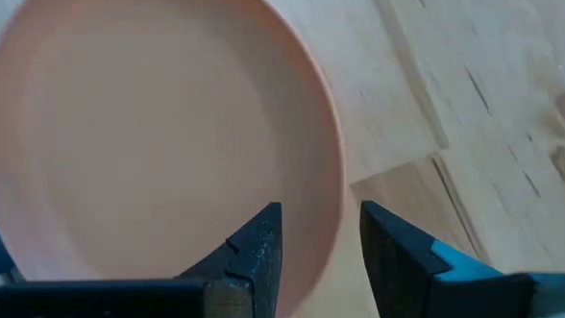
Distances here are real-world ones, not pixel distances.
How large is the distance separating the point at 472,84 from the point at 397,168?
0.043m

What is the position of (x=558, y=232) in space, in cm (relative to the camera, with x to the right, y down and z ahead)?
(10.8, 2.9, 11.7)

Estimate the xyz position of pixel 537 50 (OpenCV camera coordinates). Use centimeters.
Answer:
(9.4, -4.0, 11.1)

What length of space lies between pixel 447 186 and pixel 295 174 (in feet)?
0.212

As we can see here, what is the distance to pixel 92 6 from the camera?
15.5 cm

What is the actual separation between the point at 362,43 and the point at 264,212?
0.267 ft

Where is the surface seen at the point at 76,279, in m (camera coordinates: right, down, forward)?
(-0.122, 0.071, 0.186)

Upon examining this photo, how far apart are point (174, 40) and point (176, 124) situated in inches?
1.56

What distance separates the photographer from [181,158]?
15.8 cm

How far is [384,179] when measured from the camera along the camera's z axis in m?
0.132

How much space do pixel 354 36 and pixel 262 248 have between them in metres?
0.097

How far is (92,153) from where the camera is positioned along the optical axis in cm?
17.3

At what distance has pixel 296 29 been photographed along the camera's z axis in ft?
0.438

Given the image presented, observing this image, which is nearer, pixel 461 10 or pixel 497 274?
pixel 497 274

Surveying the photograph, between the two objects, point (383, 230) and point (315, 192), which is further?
point (315, 192)

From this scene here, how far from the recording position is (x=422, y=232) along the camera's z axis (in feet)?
0.260

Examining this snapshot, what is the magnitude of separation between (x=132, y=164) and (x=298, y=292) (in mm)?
107

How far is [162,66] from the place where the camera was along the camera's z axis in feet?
0.504

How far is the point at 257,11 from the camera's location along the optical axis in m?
0.131

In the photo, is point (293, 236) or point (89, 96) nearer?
point (293, 236)

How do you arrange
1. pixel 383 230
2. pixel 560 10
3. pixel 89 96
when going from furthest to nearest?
pixel 89 96 → pixel 560 10 → pixel 383 230

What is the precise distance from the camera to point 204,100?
0.150 m

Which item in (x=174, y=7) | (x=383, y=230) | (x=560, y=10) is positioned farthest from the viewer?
(x=174, y=7)
